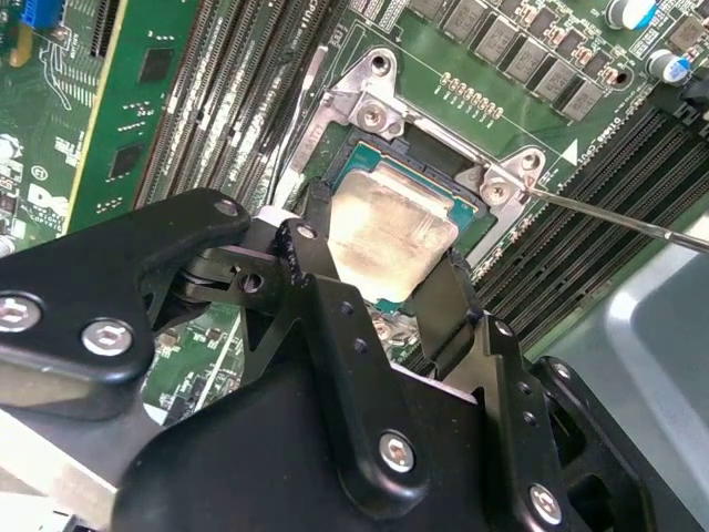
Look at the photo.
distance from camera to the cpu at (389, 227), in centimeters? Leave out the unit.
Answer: 14.1
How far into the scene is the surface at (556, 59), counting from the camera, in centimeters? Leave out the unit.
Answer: 11.8
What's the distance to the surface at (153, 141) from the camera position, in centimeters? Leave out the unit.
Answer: 13.4
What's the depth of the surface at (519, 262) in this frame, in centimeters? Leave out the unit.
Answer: 15.8
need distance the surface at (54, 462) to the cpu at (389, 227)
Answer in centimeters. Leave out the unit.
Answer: 10.6
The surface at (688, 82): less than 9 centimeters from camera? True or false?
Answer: False.
